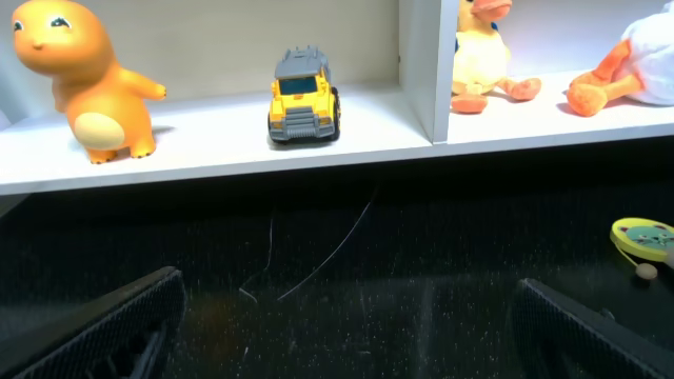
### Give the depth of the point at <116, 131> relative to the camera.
roughly 31.1 centimeters

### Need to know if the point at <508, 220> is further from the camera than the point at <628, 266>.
yep

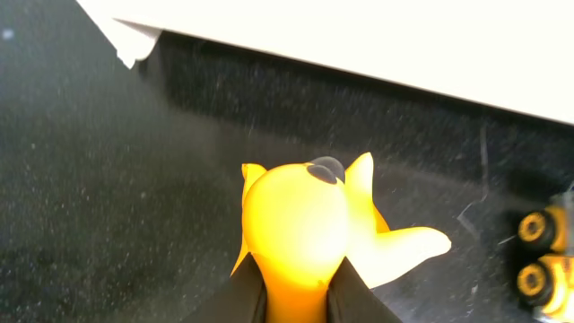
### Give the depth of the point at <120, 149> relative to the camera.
roughly 29.4 centimeters

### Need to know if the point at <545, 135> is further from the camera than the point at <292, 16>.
yep

